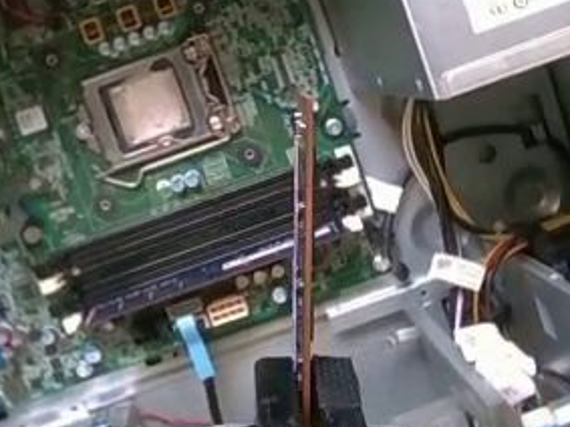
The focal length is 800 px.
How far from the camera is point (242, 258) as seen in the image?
0.379 metres

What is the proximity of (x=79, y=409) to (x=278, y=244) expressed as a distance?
0.458 ft

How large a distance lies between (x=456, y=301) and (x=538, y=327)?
0.043 meters

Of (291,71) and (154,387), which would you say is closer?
(291,71)

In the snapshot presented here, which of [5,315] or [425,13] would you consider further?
[5,315]

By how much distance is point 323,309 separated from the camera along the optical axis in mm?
418

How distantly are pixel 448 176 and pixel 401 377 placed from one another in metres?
0.110

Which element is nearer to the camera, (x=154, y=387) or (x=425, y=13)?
(x=425, y=13)

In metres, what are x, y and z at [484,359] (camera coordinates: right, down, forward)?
(0.072, 0.053, 0.300)

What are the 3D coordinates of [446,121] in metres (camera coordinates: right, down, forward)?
(0.081, -0.047, 0.405)

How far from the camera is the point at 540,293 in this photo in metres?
0.350

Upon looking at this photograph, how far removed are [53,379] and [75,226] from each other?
3.11 inches

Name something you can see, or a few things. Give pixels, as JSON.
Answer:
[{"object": "ram", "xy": [303, 234]}]

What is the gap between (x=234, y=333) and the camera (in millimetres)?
416

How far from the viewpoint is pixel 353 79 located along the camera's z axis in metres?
0.380

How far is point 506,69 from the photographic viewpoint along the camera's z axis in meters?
0.251

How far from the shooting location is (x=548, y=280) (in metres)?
0.335

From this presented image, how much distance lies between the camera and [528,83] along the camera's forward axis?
1.335 ft
